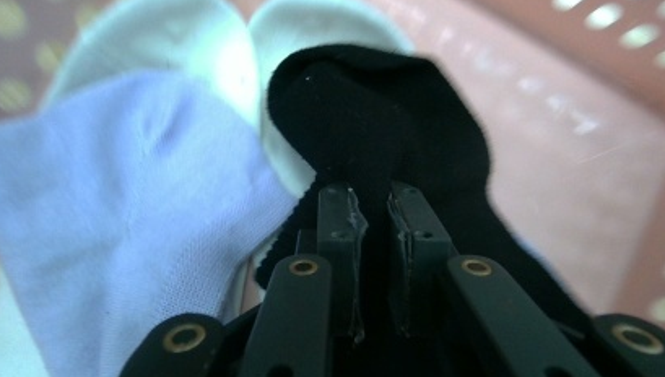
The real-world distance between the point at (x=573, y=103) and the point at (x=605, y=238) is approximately 57 mm.
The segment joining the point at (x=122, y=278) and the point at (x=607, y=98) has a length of 197 mm.
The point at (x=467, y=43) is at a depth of 153 mm.
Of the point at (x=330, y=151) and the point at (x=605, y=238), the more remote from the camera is the point at (x=605, y=238).
